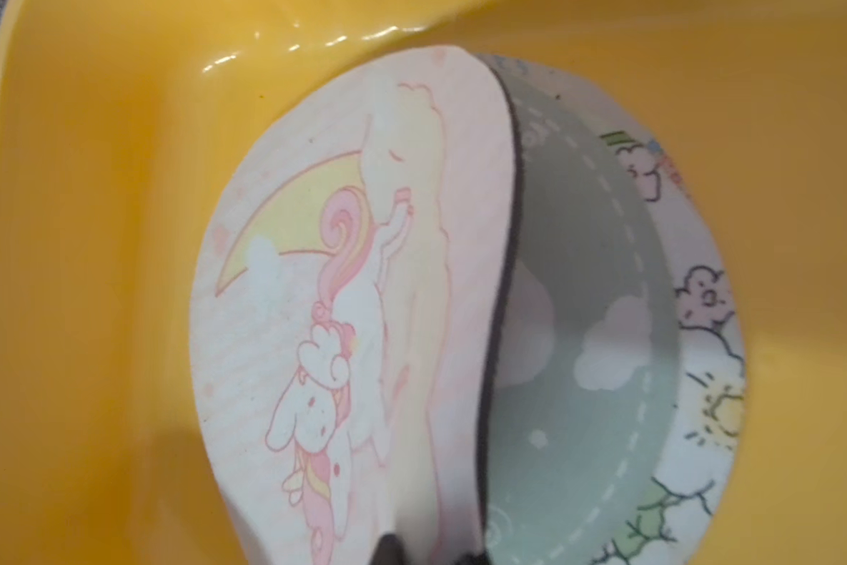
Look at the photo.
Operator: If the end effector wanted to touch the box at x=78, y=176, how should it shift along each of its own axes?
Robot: left by 13.7 centimetres / up by 2.5 centimetres / forward by 10.9 centimetres
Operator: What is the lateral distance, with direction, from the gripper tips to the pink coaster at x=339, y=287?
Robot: left by 3.4 centimetres
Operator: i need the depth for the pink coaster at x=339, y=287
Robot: roughly 16.2 centimetres
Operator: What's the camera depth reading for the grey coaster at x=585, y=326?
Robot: roughly 14.2 centimetres
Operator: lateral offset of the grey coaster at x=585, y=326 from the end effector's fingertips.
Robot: right by 4.2 centimetres
